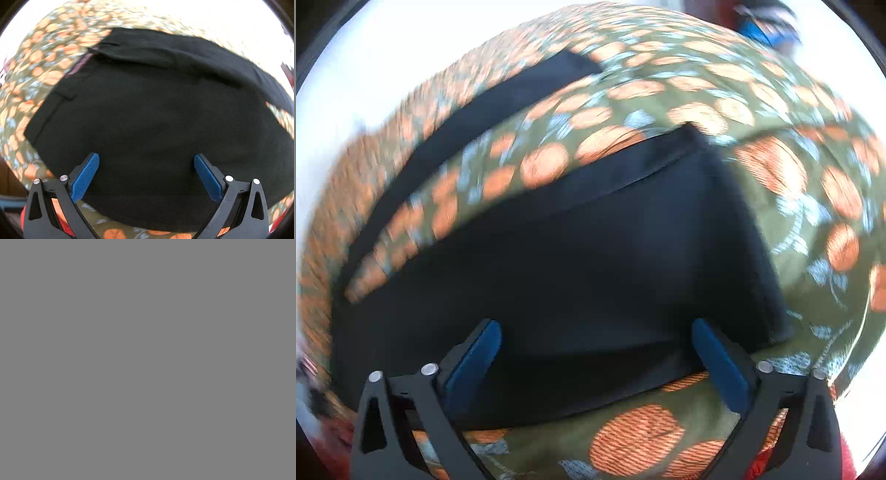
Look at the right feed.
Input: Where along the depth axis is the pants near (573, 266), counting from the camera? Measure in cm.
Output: 11.1 centimeters
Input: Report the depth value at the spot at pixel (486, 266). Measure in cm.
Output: 12.6 centimeters
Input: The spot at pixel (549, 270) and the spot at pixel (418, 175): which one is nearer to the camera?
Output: The spot at pixel (549, 270)
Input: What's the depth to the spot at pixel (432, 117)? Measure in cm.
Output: 34.2 centimeters
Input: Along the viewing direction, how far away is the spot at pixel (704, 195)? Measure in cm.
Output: 10.2 centimeters
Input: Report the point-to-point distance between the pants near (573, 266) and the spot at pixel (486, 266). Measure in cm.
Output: 5.6 centimeters
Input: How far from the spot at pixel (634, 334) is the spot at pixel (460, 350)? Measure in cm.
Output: 7.5 centimeters
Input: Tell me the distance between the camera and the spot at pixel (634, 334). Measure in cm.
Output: 9.6 centimeters
